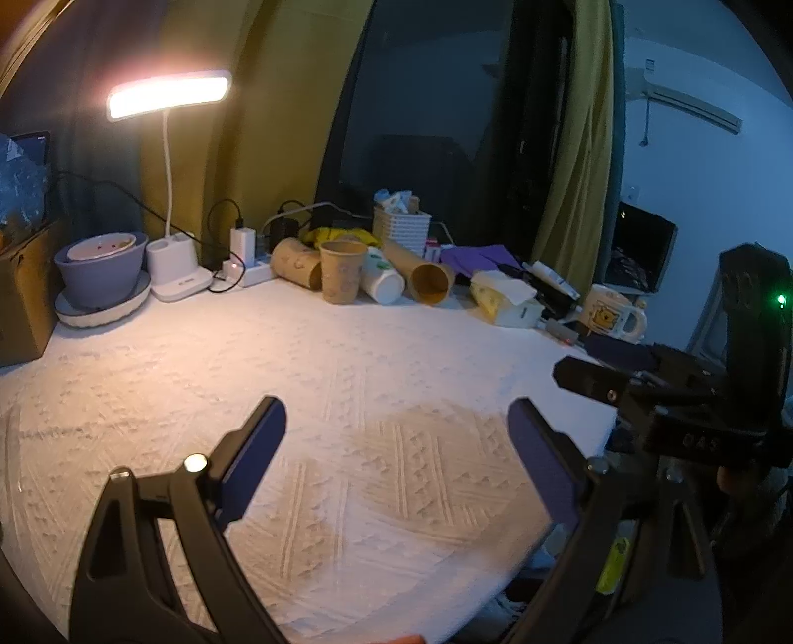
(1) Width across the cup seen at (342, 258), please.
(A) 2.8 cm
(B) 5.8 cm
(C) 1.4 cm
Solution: (B)
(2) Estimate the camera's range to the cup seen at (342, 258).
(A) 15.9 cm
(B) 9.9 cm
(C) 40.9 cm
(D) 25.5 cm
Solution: (C)
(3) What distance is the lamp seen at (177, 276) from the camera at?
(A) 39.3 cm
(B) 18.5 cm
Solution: (A)
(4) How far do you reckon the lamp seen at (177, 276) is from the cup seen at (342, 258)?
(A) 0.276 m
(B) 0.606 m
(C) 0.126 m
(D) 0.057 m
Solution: (A)
